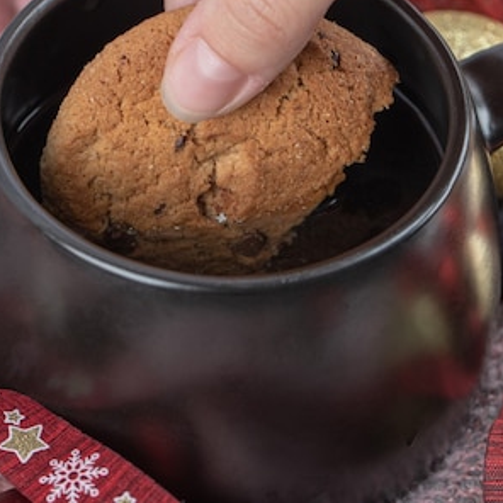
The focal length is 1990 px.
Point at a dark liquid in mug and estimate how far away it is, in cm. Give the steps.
Pixel: (342, 209)
Opposite edges: (16, 165), (423, 189)
Span in the image = sqrt((423 - 16)^2 + (189 - 165)^2) = 408 px
Real span ≈ 7.4 cm
Depth = focal length * real span / span in the image = 1990 * 7.4 / 408 = 36.1 cm
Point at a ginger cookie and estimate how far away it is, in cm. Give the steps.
Pixel: (208, 158)
Opposite edges: (41, 189), (391, 101)
Span in the image = sqrt((391 - 41)^2 + (189 - 101)^2) = 361 px
Real span ≈ 6.1 cm
Depth = focal length * real span / span in the image = 1990 * 6.1 / 361 = 33.6 cm
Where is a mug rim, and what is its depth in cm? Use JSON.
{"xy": [189, 279], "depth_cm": 31.5}
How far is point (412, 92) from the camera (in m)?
0.365
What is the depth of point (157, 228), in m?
0.341
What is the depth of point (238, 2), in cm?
32.2
